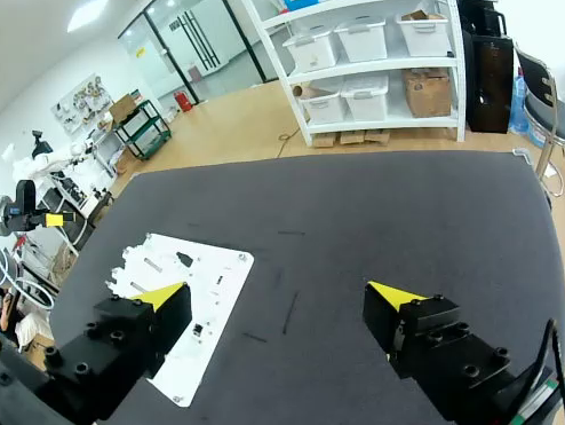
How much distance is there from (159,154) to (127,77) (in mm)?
1844

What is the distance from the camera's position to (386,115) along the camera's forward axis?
1.287m

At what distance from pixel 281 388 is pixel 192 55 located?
3.859 meters

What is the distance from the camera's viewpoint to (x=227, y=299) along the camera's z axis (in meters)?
0.318

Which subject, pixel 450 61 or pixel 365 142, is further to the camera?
pixel 365 142

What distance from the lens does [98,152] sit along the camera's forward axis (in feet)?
9.601

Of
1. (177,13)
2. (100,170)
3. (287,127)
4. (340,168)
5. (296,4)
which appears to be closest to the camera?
(340,168)

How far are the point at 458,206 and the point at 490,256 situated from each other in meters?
0.088

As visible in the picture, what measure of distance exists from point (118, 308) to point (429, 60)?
4.582 feet

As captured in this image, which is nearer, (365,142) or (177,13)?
(365,142)

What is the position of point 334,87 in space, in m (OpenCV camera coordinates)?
(0.325, -0.781, 1.353)

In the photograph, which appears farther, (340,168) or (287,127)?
(287,127)

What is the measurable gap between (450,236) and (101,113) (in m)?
4.335

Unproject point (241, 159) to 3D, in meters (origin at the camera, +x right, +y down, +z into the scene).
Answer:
(-0.325, -0.418, 1.886)

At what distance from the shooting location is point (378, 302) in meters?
0.093

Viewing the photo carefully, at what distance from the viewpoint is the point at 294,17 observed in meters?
0.986

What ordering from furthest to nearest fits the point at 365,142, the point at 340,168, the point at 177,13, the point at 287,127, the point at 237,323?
the point at 177,13, the point at 287,127, the point at 365,142, the point at 340,168, the point at 237,323

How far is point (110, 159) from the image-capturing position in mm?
3110

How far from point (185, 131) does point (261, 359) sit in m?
3.211

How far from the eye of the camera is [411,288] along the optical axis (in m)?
0.244

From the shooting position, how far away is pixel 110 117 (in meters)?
2.916

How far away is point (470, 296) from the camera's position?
0.661 ft

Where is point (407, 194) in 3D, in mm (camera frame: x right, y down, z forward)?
(186, -26, 325)
